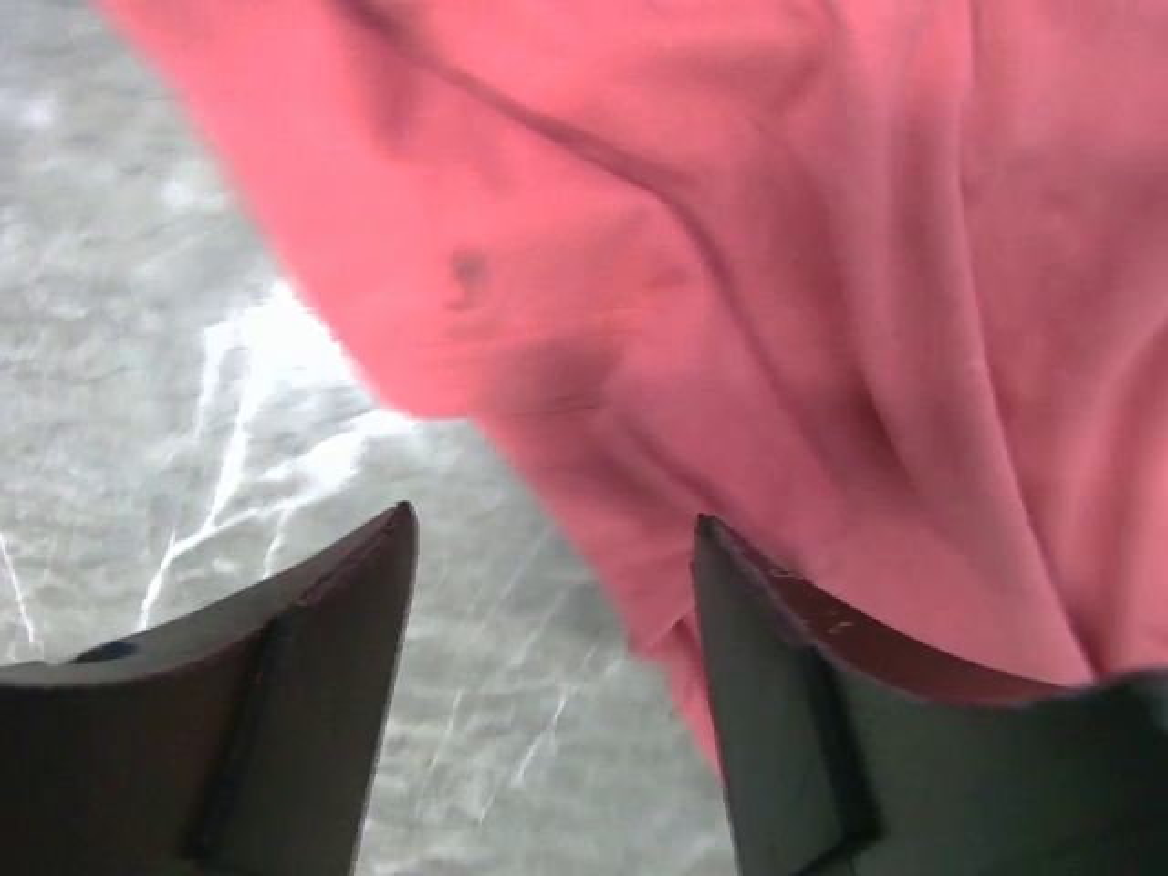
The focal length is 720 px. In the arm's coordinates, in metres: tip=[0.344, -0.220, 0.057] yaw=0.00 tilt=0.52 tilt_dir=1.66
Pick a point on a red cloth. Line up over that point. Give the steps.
Red cloth: at (805, 272)
Going straight down, the gripper lands at: (569, 451)
Offset right in the image: about 0.057 m
Offset up in the image: about 0.047 m
Image right, in the arm's axes = (cos(yaw), sin(yaw)) = (cos(0.00), sin(0.00)) = (1.000, 0.000)
Image up, in the arm's axes = (-sin(yaw), cos(yaw)) = (0.000, 1.000)
Move = offset right * image right + offset up * image up = 0.057 * (1.000, 0.000) + 0.047 * (0.000, 1.000) = (0.057, 0.047) m
Target = tip + move = (0.344, -0.220) + (0.057, 0.047) = (0.401, -0.173) m
Length of the move = sqrt(0.057^2 + 0.047^2) = 0.074 m
Lined up already (within 0.02 m)? 0.074 >= 0.02, so no
